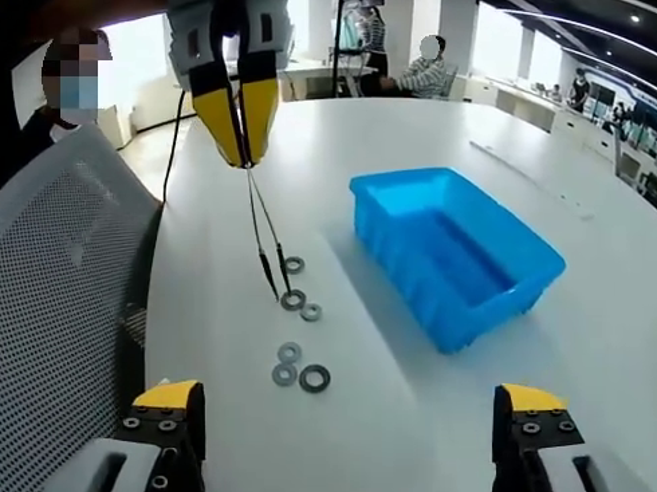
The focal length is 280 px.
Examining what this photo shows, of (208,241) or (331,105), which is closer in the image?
(208,241)

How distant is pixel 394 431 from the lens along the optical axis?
13.3 centimetres

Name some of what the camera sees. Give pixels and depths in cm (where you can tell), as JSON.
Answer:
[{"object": "mesh chair", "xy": [28, 307]}, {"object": "blue container", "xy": [456, 255], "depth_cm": 24.5}]

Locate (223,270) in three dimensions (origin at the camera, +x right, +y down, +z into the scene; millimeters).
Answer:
(-93, 20, 238)

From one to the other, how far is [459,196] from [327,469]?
10.52 inches

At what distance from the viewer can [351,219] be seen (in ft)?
0.96

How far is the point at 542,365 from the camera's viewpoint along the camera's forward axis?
152mm

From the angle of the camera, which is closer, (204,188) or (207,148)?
(204,188)

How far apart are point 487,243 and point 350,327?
0.513ft

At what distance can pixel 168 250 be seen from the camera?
0.857 ft

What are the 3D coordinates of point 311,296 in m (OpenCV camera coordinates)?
(-0.013, 0.039, 0.214)

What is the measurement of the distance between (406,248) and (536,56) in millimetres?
6354

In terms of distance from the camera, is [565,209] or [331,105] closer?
[565,209]

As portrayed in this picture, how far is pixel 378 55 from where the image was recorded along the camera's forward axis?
2101mm

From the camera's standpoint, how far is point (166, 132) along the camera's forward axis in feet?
11.21

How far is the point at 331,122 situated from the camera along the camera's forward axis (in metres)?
0.59

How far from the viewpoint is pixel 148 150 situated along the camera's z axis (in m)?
2.85

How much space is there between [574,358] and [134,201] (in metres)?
0.48
